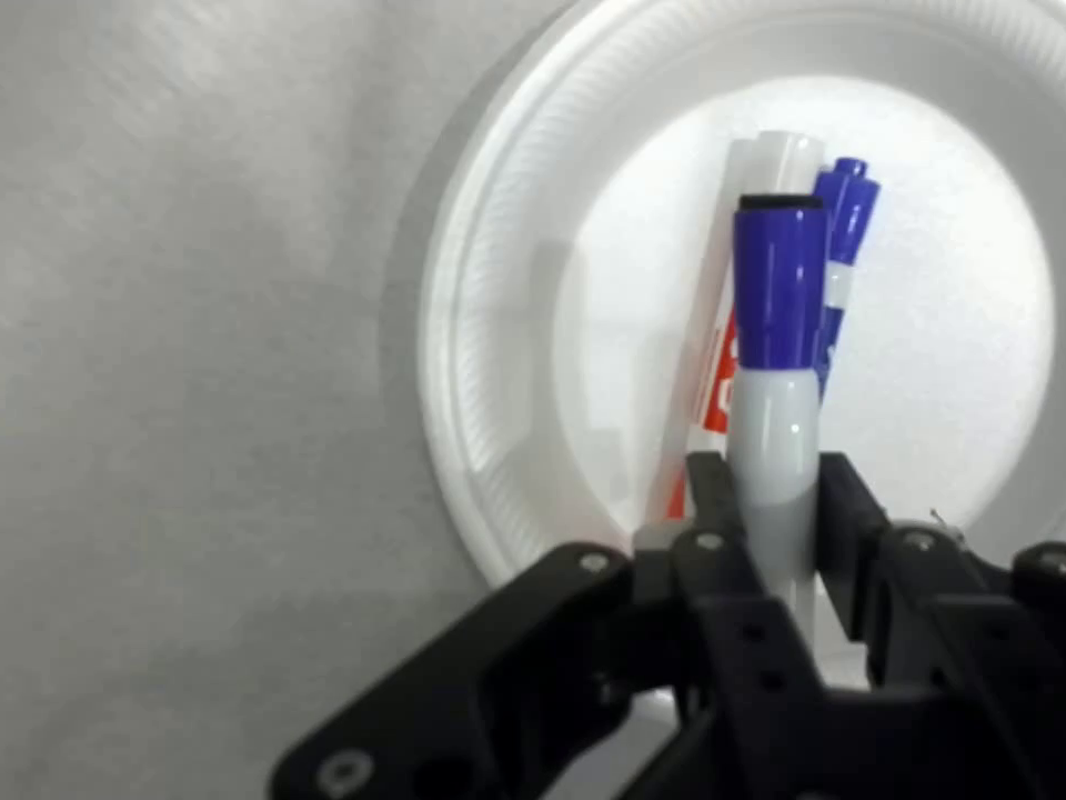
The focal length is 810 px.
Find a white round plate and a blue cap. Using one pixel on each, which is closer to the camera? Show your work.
White round plate: at (1032, 337), depth ≈ 25.1 cm
Blue cap: at (780, 220), depth ≈ 14.4 cm
Depths: 14.4 < 25.1
Closer to the camera: blue cap
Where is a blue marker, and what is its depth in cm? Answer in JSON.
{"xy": [848, 190], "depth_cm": 22.6}
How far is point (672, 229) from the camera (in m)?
0.229
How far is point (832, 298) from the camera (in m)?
0.227
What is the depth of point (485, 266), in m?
0.204
